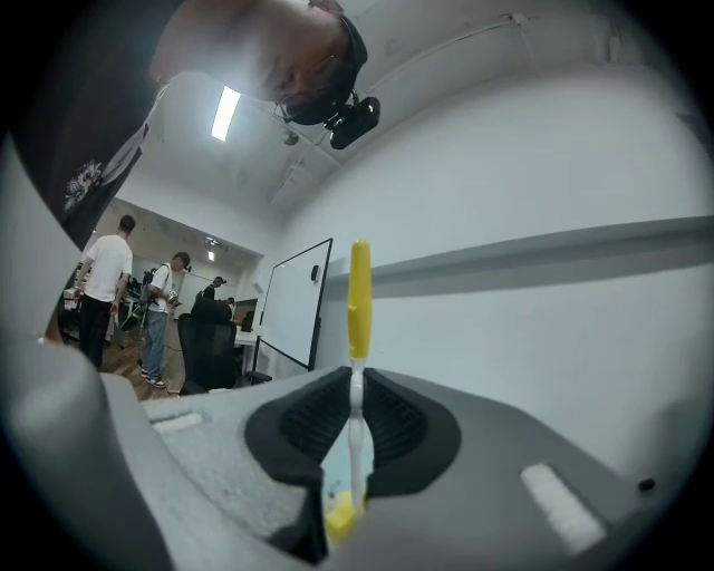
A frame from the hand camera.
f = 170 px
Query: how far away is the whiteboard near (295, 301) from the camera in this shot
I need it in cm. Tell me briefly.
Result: The whiteboard near (295, 301) sits 146.2 cm from the camera.
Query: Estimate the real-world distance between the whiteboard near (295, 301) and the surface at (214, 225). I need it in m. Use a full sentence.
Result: The direct distance between the whiteboard near (295, 301) and the surface at (214, 225) works out to 2.574 m.
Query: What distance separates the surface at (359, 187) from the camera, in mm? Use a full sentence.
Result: From the lens, the surface at (359, 187) is about 1588 mm away.
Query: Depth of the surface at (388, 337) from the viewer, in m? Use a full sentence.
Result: The surface at (388, 337) appears at a camera distance of 1.053 m.
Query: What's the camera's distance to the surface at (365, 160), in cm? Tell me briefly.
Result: The surface at (365, 160) sits 172.7 cm from the camera.
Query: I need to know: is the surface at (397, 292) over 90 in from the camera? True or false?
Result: False.
